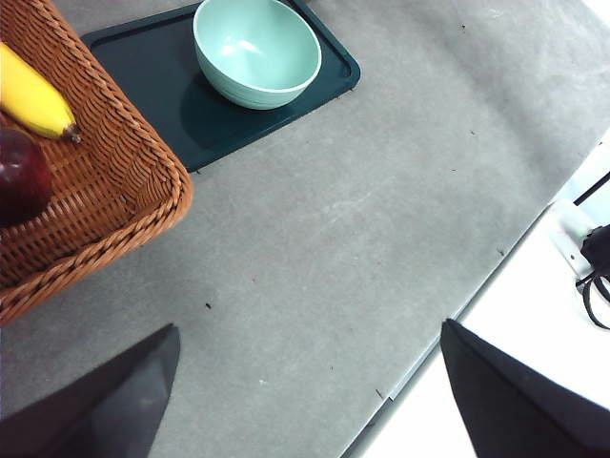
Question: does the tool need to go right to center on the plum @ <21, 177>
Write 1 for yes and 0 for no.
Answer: 0

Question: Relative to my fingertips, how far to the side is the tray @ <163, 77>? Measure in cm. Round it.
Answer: left by 14

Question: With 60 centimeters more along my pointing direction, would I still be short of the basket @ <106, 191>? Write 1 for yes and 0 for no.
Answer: 0

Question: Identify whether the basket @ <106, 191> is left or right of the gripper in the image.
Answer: left

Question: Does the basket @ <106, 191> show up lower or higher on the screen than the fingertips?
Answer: higher

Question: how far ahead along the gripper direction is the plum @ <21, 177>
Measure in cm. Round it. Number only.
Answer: 16

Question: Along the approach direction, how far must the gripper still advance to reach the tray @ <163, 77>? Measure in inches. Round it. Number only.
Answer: 13

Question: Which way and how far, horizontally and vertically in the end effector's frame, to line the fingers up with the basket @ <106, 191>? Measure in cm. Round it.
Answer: left by 16 and down by 2

